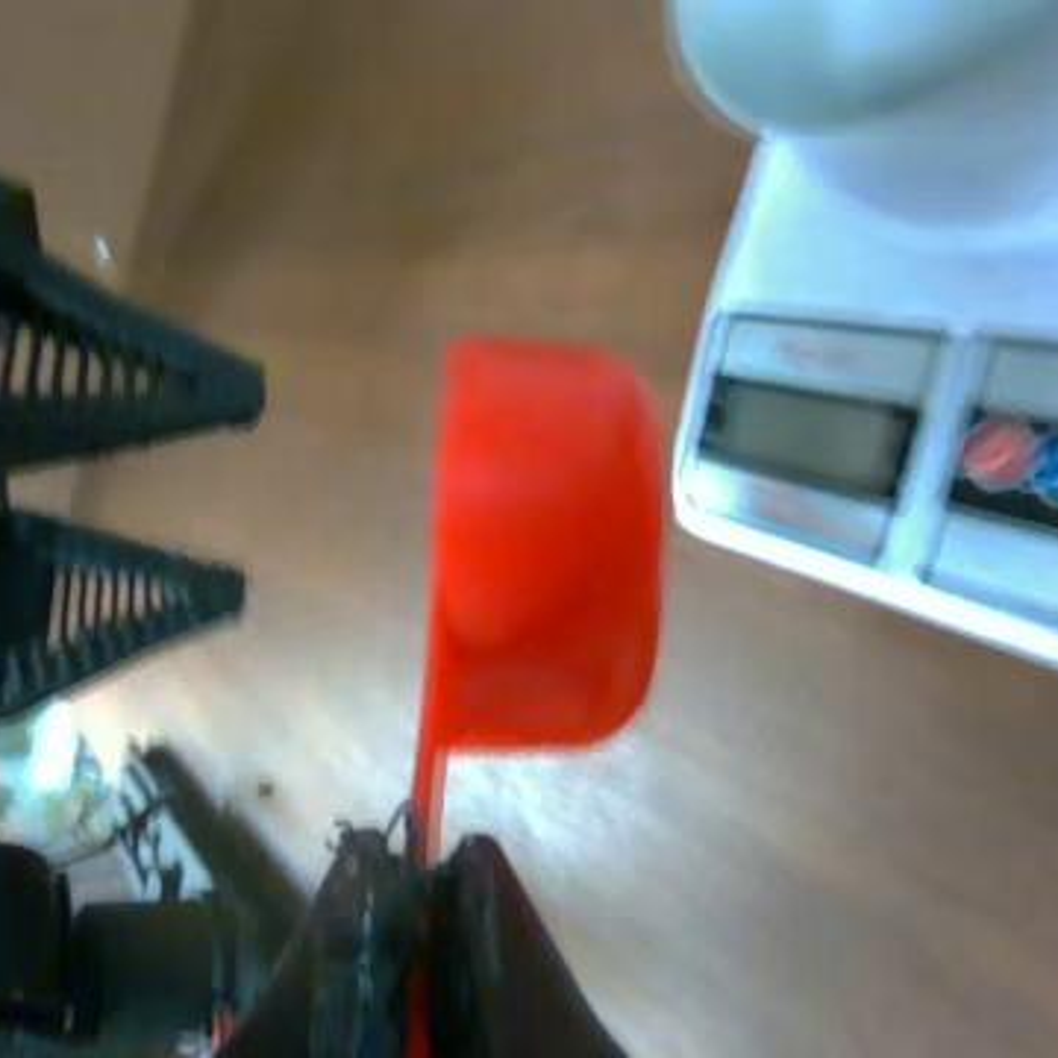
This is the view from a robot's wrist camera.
Suppose the image were accidentally flipped left-to-right. On which side of centre would the display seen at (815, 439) then be, left or right?
[A] right
[B] left
Answer: B
If the display were pushed sideways toward the image's middle, would it go right or left?
[A] left
[B] right
Answer: A
